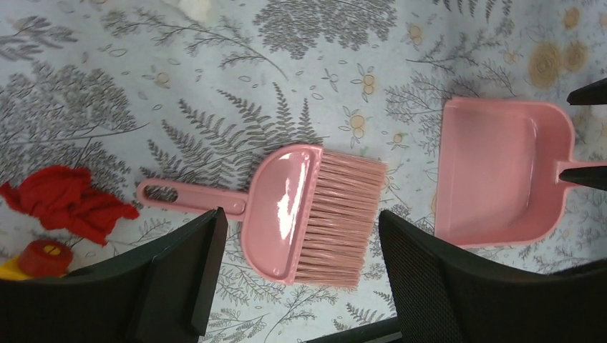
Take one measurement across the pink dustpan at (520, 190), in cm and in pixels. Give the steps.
True size ≈ 14.1 cm
Edge pixels: (517, 243), (526, 101)
Apparent size = √((526 - 517)² + (243 - 101)²) = 142 px
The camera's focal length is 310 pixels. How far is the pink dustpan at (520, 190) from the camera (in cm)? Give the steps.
Depth = focal length × true size / apparent size = 310 × 14.1 / 142 = 30.8 cm
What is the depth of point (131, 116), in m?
0.220
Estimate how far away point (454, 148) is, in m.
0.295
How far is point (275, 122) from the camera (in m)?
0.247
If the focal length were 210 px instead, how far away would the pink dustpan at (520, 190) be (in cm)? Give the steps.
Depth = focal length × true size / apparent size = 210 × 14.1 / 142 = 20.9 cm
